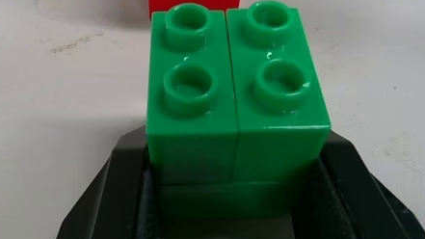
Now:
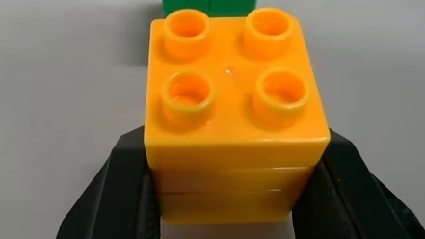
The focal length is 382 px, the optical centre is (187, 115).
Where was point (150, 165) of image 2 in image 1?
on the gripper
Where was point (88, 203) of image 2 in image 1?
on the gripper
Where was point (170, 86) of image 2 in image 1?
moved
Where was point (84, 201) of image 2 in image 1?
on the gripper
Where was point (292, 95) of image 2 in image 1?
moved
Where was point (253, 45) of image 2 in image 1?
moved
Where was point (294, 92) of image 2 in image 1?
moved
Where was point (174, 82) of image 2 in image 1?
moved
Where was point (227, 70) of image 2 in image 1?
moved
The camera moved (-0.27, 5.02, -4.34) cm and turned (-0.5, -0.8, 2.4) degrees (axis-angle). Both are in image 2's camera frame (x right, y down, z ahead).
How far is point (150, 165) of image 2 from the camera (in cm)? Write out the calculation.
In image 1: it moves with the camera, so can't triangulate
Depth by eye ~ 7.3 cm
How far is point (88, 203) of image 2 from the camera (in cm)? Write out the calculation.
In image 1: it moves with the camera, so can't triangulate
Depth by eye ~ 6.9 cm
